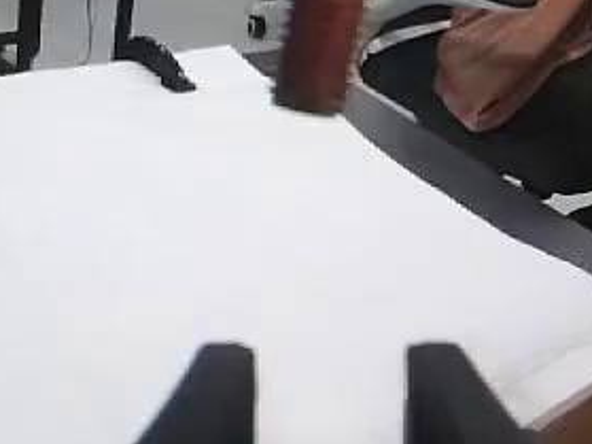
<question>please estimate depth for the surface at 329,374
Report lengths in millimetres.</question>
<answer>Approximately 506 millimetres.</answer>
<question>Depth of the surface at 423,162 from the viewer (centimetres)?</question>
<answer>Approximately 73.3 centimetres.</answer>
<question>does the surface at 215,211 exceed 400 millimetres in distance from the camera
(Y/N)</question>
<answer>Y.</answer>
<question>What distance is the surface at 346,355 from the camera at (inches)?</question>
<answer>Approximately 20.5 inches.</answer>
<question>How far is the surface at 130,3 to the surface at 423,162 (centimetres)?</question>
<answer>Approximately 173.0 centimetres.</answer>
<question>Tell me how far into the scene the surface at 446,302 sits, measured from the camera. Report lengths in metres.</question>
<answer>Approximately 0.576 metres.</answer>
